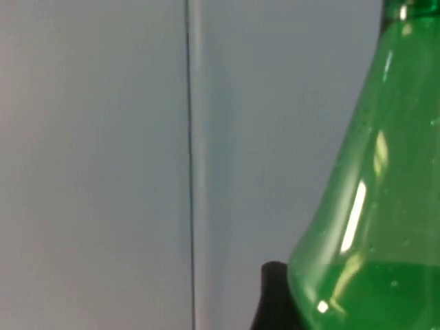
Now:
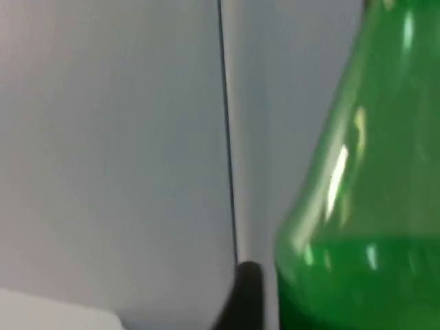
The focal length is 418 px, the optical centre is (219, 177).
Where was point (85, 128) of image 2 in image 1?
[82, 314]
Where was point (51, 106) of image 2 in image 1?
[57, 294]
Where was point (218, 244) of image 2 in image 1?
out of view
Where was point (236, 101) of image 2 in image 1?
[195, 318]
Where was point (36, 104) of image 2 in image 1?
[45, 289]
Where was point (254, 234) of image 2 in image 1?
out of view
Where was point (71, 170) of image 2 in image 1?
out of view
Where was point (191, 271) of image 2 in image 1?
out of view
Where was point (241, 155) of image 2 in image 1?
out of view
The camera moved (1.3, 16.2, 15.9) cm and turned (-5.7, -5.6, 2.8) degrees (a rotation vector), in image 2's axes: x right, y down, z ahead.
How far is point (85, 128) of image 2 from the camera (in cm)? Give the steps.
In image 1: (82, 314)
Lens distortion: small
Corrected for the turn = (82, 314) rotated by (5.7, 5.6, -2.8) degrees = (134, 272)
Shift in y = 272 - 128 = 144 px
Pixels from centre = 272 - 177 = 95 px
Depth = (focal length * move down - pixels from centre * move ahead) / shift = (418 * 16.2 - 95 * 15.9) / 144 = (6771.6 - 1510.5) / 144 = 5261.1 / 144 = 36.5 cm
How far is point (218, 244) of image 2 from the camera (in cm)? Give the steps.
In image 1: out of view, so can't triangulate
Estimated depth ≈ 33.8 cm
